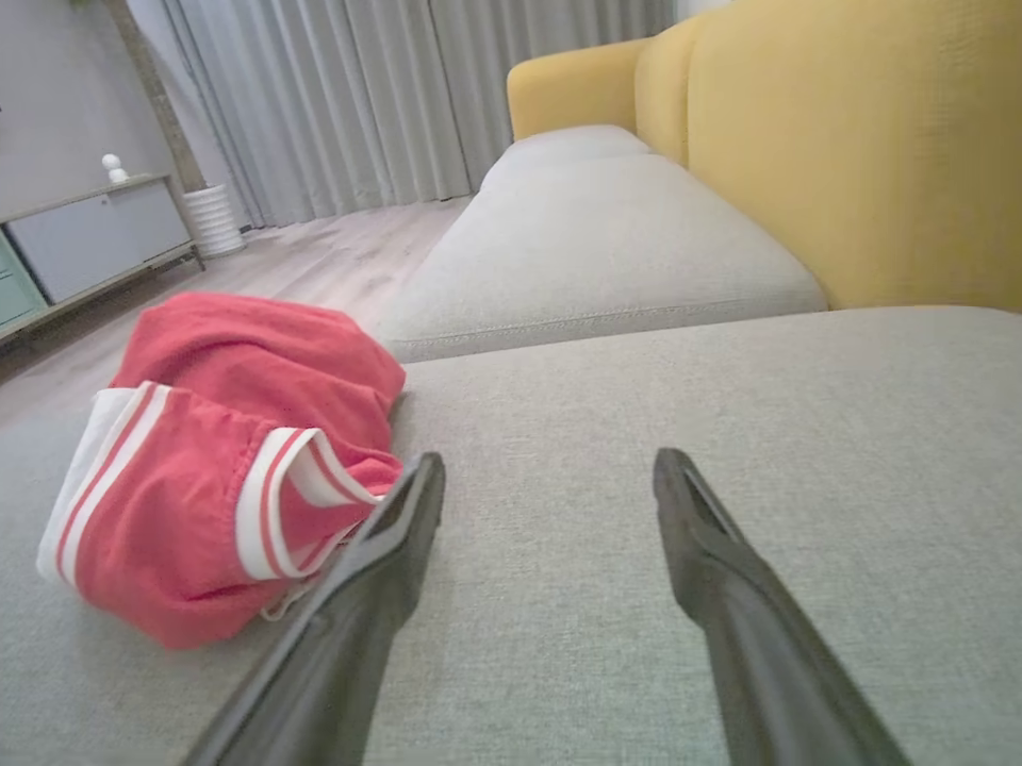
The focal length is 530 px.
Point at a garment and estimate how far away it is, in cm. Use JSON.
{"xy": [234, 469], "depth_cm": 19.6}
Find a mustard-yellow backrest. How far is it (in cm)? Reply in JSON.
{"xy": [962, 145], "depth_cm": 44.7}
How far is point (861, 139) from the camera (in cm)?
53.5
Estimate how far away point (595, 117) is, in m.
2.479
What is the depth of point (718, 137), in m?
1.090
